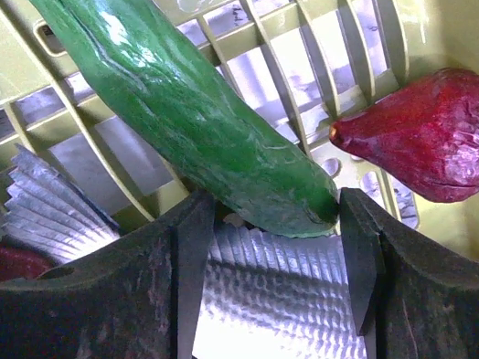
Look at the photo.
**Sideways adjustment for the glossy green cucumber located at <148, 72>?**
Left by 3 centimeters.

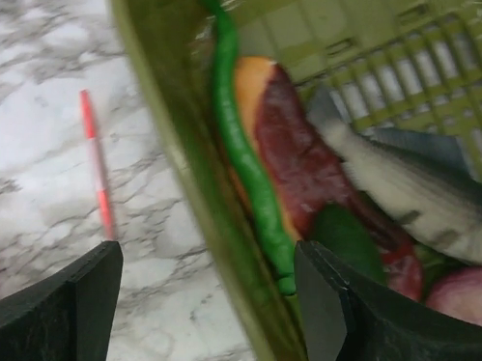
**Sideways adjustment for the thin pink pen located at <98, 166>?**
Left by 11 centimeters.

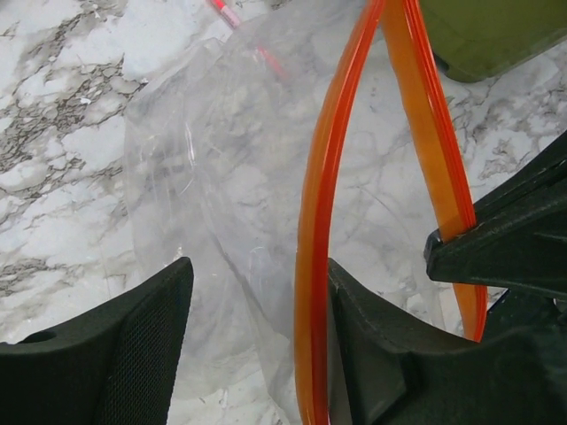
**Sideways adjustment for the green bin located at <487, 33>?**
Right by 22 centimeters.

